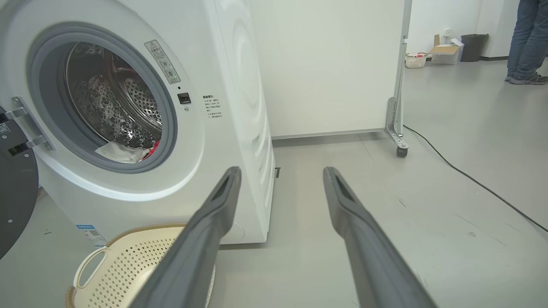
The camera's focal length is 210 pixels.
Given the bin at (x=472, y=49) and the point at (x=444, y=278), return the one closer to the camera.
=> point at (x=444, y=278)
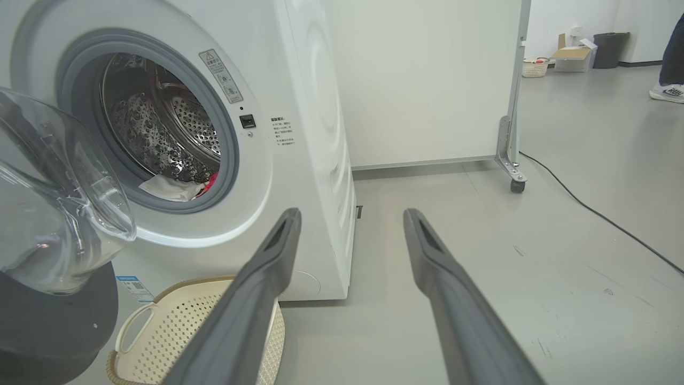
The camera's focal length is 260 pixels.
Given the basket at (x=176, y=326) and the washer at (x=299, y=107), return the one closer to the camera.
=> washer
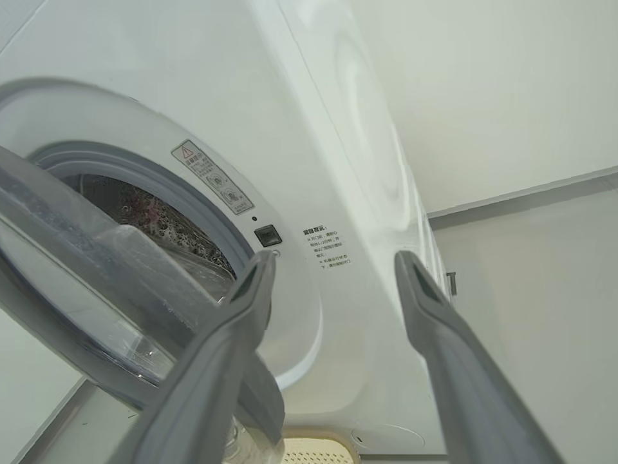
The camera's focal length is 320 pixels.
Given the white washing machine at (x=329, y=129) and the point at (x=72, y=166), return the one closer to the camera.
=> white washing machine at (x=329, y=129)
